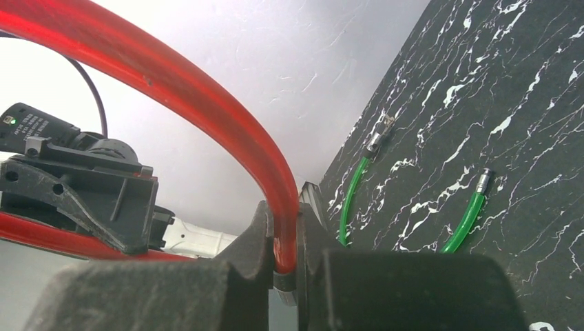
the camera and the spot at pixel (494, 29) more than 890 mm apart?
nope
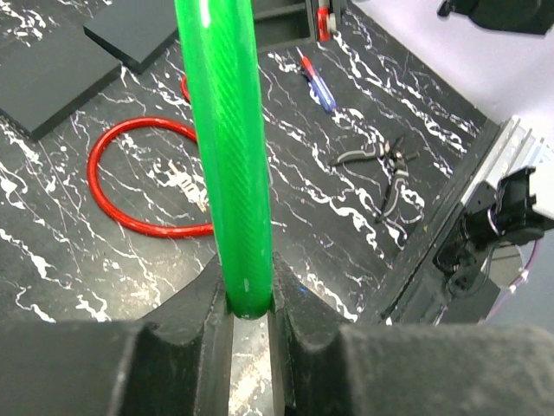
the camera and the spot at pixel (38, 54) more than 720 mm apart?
nope
